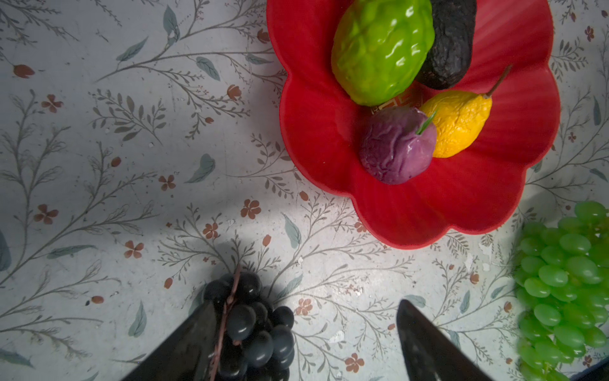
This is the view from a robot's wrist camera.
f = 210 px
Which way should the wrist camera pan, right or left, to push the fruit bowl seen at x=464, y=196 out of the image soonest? Left.
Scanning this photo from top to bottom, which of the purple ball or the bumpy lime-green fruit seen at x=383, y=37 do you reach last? The purple ball.
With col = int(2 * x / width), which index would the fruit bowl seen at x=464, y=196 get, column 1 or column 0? Column 1.
